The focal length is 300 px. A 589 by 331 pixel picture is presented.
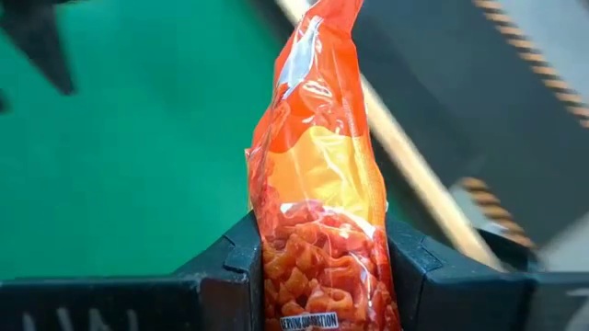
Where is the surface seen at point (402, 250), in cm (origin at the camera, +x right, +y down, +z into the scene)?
(2.5, 1.9, 6.8)

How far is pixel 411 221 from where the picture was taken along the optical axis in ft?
0.944

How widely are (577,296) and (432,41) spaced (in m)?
0.335

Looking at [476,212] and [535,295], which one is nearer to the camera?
[535,295]

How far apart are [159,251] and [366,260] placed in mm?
295

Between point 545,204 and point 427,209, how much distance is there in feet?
0.408

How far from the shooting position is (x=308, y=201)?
0.075m

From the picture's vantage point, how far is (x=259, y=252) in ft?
0.231

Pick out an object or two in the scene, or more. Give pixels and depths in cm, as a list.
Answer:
- red packet [317,211]: 7.4 cm

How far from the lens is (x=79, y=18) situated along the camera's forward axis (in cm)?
33.3

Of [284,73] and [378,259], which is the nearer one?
[378,259]

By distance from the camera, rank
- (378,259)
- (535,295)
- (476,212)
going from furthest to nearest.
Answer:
1. (476,212)
2. (378,259)
3. (535,295)

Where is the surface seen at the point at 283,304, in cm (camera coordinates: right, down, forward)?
(-0.2, 3.3, 7.1)

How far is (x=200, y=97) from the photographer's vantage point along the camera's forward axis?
0.316m

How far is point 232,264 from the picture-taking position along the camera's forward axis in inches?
2.47

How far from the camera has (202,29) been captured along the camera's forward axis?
0.320 m

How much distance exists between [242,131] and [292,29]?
11.4cm

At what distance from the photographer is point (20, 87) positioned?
0.334 m
